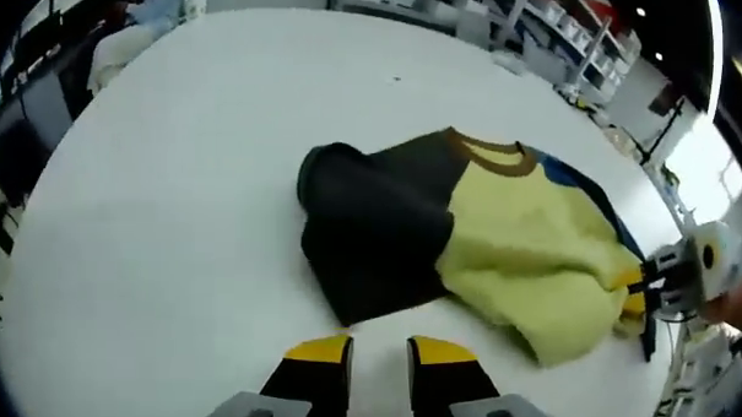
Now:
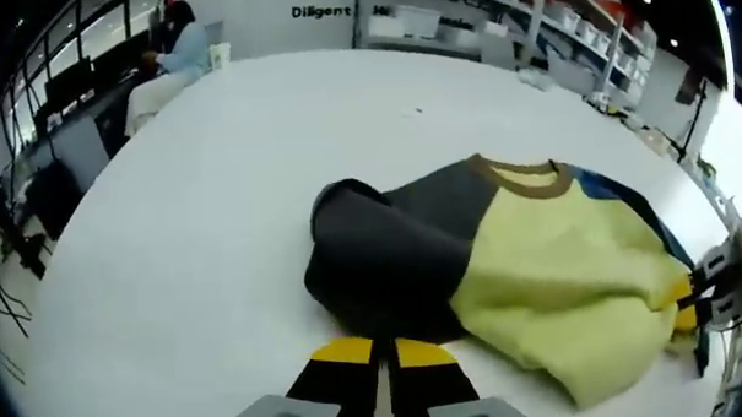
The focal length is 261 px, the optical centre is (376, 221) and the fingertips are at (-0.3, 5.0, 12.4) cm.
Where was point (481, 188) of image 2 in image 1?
[454, 160]
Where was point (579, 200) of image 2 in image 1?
[542, 182]
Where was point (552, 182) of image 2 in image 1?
[518, 162]
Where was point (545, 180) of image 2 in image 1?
[511, 160]
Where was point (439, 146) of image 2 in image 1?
[415, 115]
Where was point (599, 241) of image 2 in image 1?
[559, 222]
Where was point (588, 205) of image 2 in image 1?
[550, 188]
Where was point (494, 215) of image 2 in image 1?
[466, 185]
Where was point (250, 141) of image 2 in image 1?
[230, 93]
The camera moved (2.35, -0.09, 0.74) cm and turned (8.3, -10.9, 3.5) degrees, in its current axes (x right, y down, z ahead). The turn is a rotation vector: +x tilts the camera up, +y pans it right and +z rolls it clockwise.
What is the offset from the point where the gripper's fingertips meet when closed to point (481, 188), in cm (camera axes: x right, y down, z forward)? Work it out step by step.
Same point in image 1: (454, 160)
Lens distortion: small
Corrected for the turn = (454, 160) rotated by (-8.3, 10.9, -3.5) degrees = (506, 189)
Disparity in x = 506 - 481 = 25 px
Pixels from centre = 506 - 376 = 130 px
Depth = (focal length * move right - pixels from centre * move ahead) / disparity = (261 * 2.35 - 130 * 0.74) / 25 = (613.35 - 96.2) / 25 = 517.15 / 25 = 20.7 cm
Right of the camera ≈ 8.8 cm
Down from the camera ≈ -2.8 cm
Offset = (right, down, depth) - fingertips = (8.8, -2.8, 20.7) - (-0.3, 5.0, 12.4) = (9.1, -7.8, 8.3) cm
Would closing now pinch that exact spot? no
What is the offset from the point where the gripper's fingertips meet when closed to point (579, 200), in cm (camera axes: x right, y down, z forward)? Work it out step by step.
Same point in image 1: (542, 182)
Lens distortion: too large to triangulate
Estimated depth ≈ 22.0 cm
Right of the camera ≈ 22.1 cm
Down from the camera ≈ -2.3 cm
Offset = (right, down, depth) - fingertips = (22.1, -2.3, 22.0) - (-0.3, 5.0, 12.4) = (22.4, -7.3, 9.6) cm
Would closing now pinch that exact spot? no
